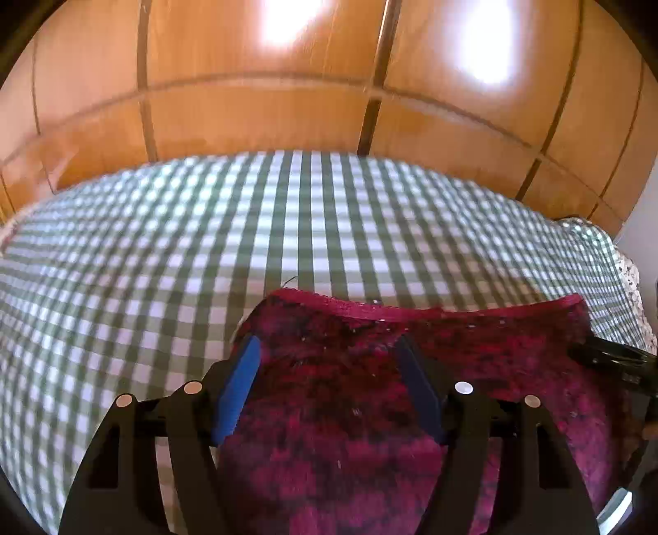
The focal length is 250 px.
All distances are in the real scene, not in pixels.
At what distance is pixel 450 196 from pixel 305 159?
0.240 metres

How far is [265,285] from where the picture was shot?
22.2 centimetres

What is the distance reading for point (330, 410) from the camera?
15.2cm

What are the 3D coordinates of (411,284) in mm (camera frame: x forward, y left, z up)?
(248, -87, -13)

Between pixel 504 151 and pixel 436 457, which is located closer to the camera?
pixel 436 457

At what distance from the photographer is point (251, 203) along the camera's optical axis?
0.293m

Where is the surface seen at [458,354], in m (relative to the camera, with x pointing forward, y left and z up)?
(0.194, -0.117, -0.073)

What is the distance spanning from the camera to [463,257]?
28.3 centimetres

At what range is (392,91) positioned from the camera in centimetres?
31.6

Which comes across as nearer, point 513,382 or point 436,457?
point 436,457

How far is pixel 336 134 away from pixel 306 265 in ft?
0.863

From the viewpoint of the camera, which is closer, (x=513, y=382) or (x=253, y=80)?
(x=513, y=382)

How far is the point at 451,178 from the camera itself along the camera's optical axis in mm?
402

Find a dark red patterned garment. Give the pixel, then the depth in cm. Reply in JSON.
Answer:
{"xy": [473, 362], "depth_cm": 18.7}

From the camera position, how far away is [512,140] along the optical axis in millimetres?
334

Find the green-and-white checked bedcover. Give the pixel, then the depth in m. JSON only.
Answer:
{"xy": [288, 231], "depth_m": 0.270}

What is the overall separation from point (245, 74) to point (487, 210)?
1.469 ft

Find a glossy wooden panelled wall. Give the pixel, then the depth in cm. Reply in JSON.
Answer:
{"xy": [267, 115], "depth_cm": 34.5}

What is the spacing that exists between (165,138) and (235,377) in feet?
1.494

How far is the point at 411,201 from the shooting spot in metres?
0.334
